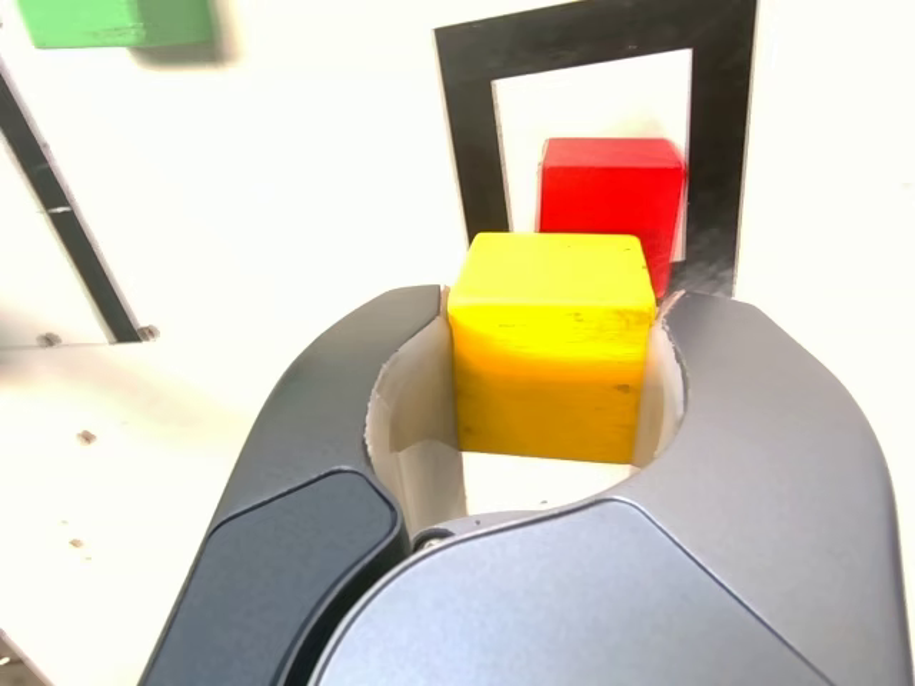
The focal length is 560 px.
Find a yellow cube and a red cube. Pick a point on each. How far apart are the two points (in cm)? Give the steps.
Yellow cube: at (551, 310), depth ≈ 10.0 cm
Red cube: at (602, 185), depth ≈ 16.0 cm
Offset across the image ≈ 4.7 cm
Depth offset = 16.0 − 10.0 = 6.0 cm
Distance = √(offset across the image² + depth offset²) = √(4.7² + 6.0²) = 7.6 cm
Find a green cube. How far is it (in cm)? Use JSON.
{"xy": [55, 22], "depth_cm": 16.3}
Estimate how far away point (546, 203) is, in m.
0.165
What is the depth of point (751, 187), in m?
0.187
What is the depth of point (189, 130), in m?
0.215
